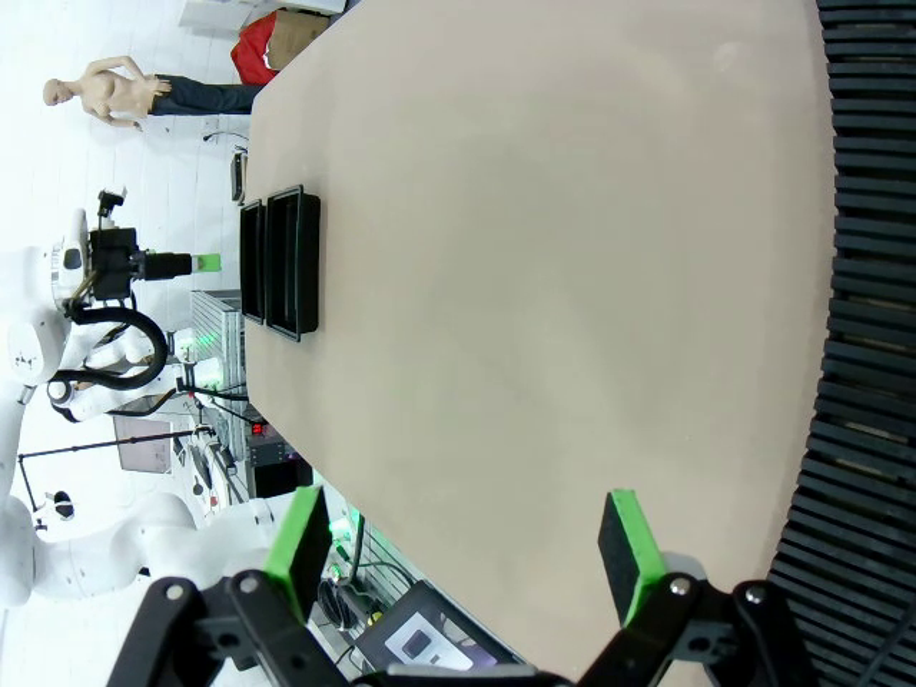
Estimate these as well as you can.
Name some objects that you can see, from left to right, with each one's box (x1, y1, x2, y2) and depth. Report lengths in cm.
mannequin: [43, 56, 262, 130]; 219.0 cm
red bag: [230, 11, 278, 84]; 252.6 cm
black plastic tray: [239, 200, 265, 323]; 78.5 cm
black plastic tray: [263, 186, 321, 341]; 63.6 cm
cardboard box: [266, 10, 329, 70]; 252.9 cm

